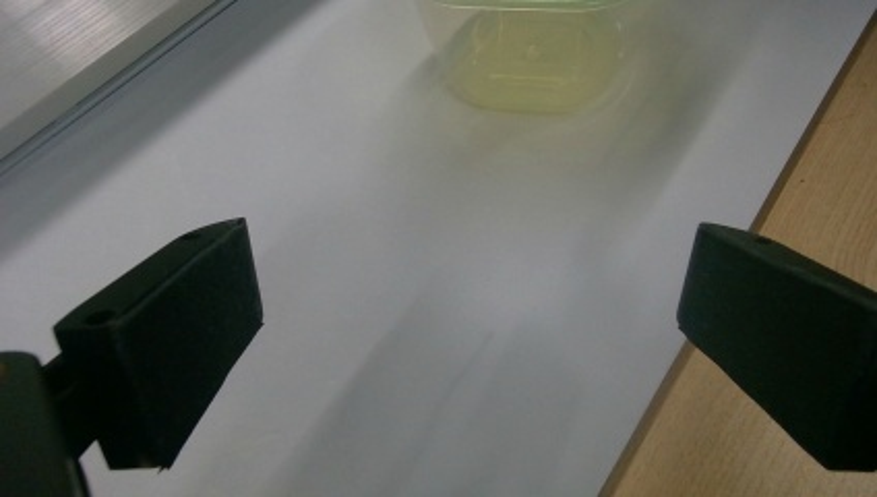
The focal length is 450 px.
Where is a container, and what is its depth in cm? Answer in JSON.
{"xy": [528, 52], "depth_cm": 18.6}
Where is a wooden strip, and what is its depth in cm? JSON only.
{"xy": [708, 450], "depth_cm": 12.3}
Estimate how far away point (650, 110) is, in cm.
16.5
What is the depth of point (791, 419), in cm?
6.3
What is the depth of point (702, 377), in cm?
13.1
